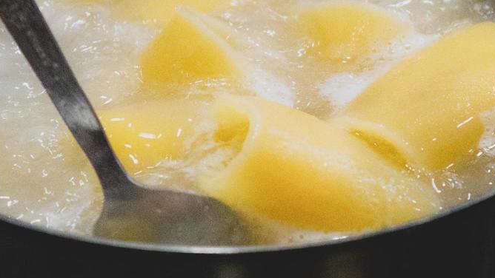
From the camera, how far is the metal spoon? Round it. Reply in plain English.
Roughly 36 centimetres.

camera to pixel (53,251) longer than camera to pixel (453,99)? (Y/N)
N

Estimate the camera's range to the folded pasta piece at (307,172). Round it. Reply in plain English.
It's 35 centimetres away.

